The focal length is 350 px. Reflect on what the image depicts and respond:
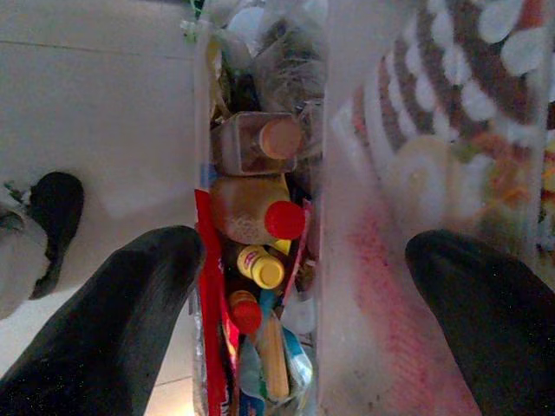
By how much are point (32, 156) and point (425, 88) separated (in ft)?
2.001

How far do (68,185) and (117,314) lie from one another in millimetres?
591

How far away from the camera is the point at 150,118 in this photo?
60.1 cm

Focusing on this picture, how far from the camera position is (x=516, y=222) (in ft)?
0.293

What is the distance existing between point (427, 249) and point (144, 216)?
23.55 inches

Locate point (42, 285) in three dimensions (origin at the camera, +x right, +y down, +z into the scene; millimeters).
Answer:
(-377, 128, 553)

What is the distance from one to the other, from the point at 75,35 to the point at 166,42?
0.138 metres

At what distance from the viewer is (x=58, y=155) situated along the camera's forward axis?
0.554 m

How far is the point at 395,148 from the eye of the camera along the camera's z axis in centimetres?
12.4

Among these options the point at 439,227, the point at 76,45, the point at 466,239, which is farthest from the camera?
the point at 76,45

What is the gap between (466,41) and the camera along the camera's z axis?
9.5 centimetres

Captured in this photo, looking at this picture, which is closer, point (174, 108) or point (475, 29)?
point (475, 29)

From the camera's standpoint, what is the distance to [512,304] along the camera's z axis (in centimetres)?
6.6

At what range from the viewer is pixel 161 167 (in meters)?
0.618

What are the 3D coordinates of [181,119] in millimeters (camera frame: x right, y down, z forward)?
(-173, -154, 619)

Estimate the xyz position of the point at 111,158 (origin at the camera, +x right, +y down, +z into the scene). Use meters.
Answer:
(-0.283, -0.080, 0.586)

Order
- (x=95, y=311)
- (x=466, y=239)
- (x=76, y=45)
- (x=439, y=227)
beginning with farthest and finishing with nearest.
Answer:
(x=76, y=45) → (x=439, y=227) → (x=466, y=239) → (x=95, y=311)

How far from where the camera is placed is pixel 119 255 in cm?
7.5

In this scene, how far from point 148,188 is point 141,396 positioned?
58.6 centimetres

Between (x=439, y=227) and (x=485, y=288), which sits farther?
(x=439, y=227)

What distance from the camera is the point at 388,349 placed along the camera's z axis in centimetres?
12.8

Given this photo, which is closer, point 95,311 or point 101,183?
point 95,311
